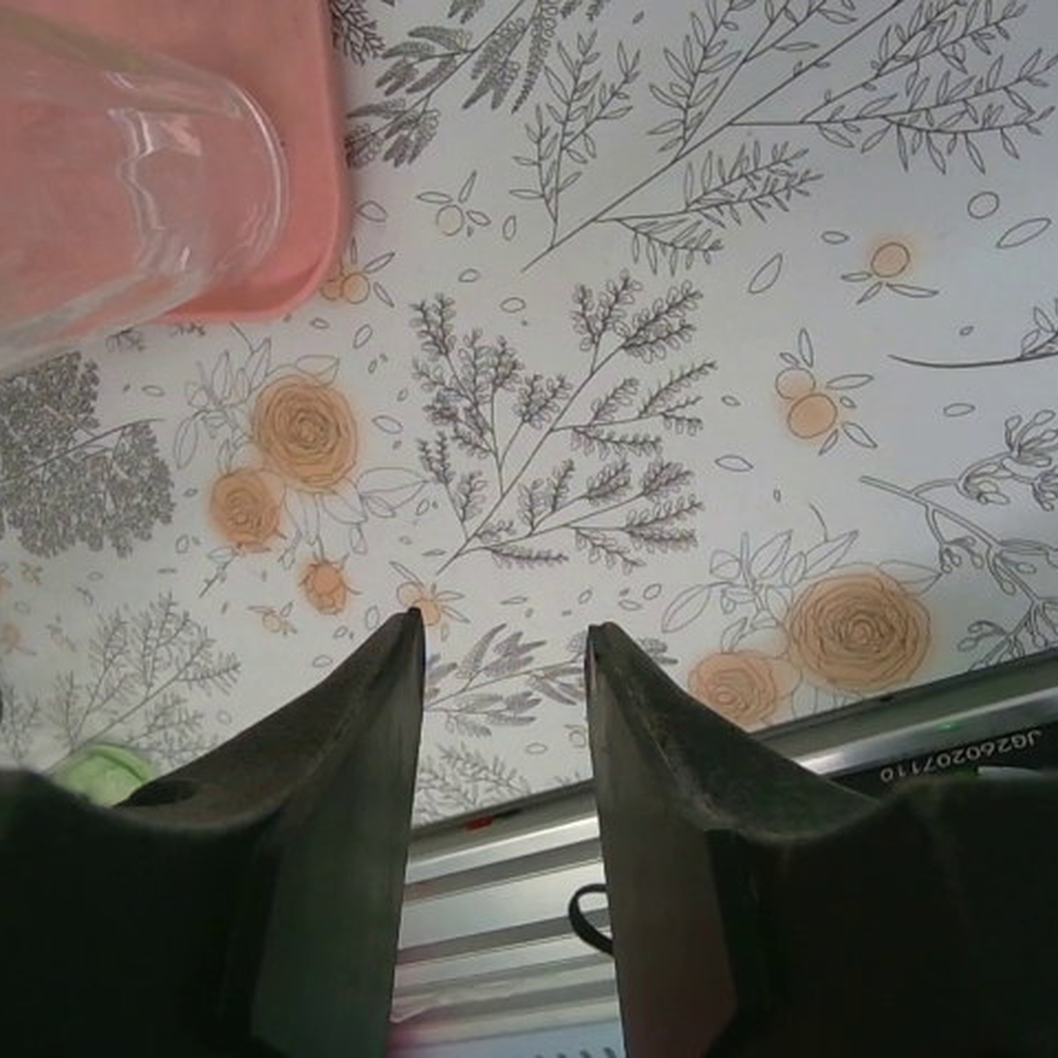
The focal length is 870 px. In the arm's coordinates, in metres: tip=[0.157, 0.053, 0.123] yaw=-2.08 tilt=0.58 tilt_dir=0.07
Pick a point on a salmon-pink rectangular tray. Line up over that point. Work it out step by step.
Salmon-pink rectangular tray: at (272, 45)
Where the gripper would land: (645, 450)
Offset right in the image ≈ -0.108 m
Offset up in the image ≈ 0.107 m
Image right, in the arm's axes = (cos(yaw), sin(yaw)) = (cos(-2.08), sin(-2.08)) = (-0.487, -0.873)
Image up, in the arm's axes = (-sin(yaw), cos(yaw)) = (0.873, -0.487)
Move = offset right * image right + offset up * image up = -0.108 * (-0.487, -0.873) + 0.107 * (0.873, -0.487) = (0.146, 0.042) m
Target = tip + move = (0.157, 0.053) + (0.146, 0.042) = (0.303, 0.095) m
Length of the move = sqrt(0.146^2 + 0.042^2) = 0.152 m
Lined up before the move (within 0.02 m)? 0.152 >= 0.02, so no
